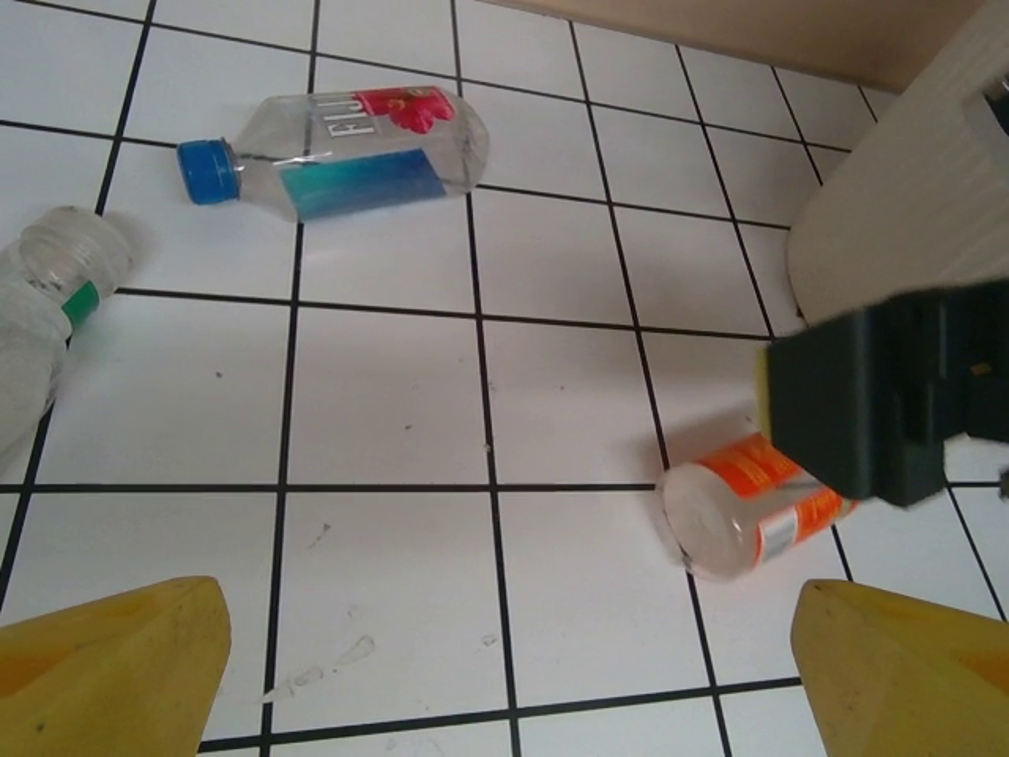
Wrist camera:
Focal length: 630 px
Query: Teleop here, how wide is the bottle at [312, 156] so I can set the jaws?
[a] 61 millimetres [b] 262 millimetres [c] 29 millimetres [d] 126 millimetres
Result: a
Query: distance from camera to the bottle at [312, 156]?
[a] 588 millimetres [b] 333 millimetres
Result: b
